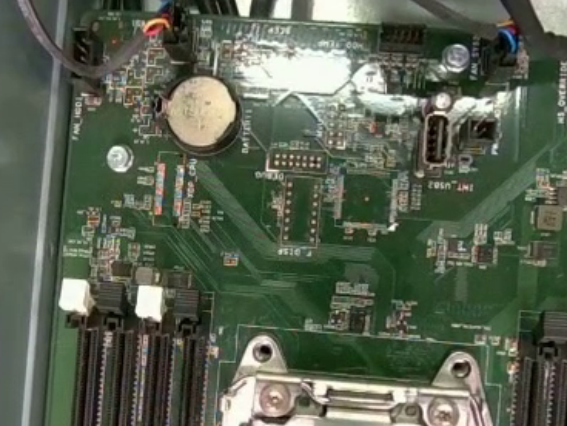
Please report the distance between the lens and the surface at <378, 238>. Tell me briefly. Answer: 17.4 cm.
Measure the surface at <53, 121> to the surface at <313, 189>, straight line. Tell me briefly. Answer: It comes to 7.7 cm.
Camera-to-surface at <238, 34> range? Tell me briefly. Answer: 18.3 cm, roughly.
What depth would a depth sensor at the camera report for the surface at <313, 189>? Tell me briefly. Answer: I'd estimate 17.7 cm.
